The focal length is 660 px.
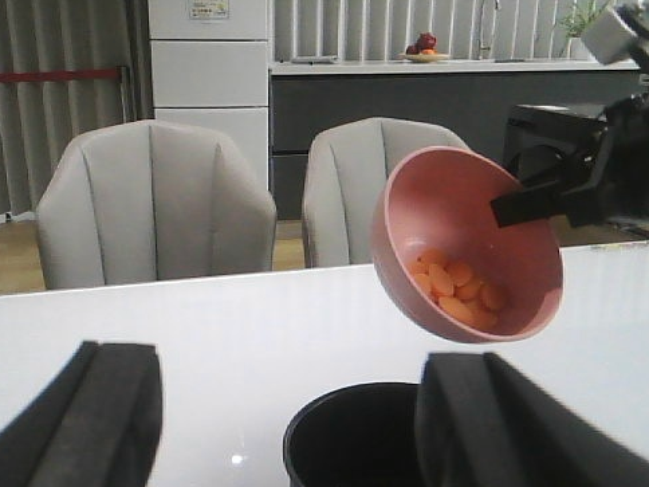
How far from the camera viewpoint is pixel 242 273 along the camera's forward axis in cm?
136.4

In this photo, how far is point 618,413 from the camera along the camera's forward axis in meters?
0.654

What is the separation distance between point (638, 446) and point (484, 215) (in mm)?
292

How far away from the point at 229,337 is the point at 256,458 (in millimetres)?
242

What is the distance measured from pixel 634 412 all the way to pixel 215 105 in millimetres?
2637

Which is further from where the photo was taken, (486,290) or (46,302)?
(46,302)

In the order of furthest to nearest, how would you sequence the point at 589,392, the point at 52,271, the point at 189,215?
1. the point at 189,215
2. the point at 52,271
3. the point at 589,392

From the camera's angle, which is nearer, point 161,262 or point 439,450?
point 439,450

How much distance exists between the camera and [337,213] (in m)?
1.399

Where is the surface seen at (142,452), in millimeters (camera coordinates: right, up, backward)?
(-26, -30, -93)

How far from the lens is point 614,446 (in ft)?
0.249

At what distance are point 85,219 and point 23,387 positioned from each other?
0.670 meters

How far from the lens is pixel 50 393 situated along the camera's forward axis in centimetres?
8.5

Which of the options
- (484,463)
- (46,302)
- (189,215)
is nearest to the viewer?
(484,463)

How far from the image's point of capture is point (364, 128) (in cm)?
149.7

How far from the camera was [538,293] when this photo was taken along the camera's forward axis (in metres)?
0.444

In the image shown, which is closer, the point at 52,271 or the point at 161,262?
the point at 52,271

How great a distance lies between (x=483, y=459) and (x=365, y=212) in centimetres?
137.5

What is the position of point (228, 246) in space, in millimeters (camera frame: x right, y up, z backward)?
(-201, -6, -1368)

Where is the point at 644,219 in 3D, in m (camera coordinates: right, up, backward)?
(0.191, 0.015, -0.408)

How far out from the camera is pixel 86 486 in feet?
0.229

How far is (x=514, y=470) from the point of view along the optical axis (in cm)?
7.9

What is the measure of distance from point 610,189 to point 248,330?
0.512 m
